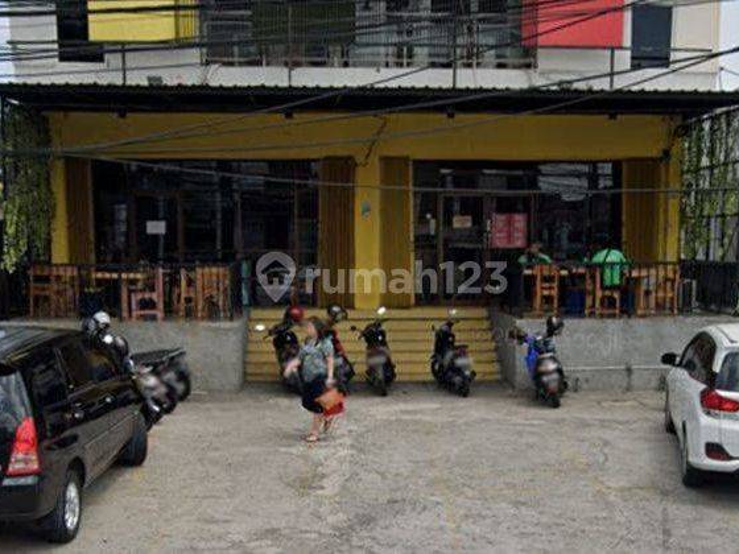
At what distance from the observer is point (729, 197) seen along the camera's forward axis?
530 inches

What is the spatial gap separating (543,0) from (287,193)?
5988mm

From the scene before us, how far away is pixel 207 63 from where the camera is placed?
14964mm

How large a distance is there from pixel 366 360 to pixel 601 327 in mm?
3892

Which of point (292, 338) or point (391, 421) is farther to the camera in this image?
point (292, 338)

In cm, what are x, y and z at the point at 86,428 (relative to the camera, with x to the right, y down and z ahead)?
(-235, 126, 647)

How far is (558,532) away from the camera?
6.54 m

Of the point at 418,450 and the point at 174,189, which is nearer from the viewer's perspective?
the point at 418,450

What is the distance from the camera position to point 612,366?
41.5 feet

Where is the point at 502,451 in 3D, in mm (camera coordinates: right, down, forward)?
(1545, 2036, 8985)

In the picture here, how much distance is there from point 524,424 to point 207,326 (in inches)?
204

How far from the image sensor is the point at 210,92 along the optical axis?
12.3 metres

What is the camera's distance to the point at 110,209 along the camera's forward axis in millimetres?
15142

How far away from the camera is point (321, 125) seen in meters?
14.6

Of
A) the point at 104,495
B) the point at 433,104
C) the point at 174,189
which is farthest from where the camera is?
the point at 174,189

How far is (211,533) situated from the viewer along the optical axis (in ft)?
21.2

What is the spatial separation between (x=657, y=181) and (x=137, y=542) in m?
12.3

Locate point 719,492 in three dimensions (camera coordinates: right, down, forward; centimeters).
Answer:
(343, 211, 753)

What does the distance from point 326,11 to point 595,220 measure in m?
6.80

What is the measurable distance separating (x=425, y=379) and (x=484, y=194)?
14.0ft

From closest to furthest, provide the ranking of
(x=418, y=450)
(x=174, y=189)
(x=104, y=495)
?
(x=104, y=495), (x=418, y=450), (x=174, y=189)

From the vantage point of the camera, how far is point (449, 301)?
15.4m

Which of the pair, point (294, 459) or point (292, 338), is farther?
point (292, 338)
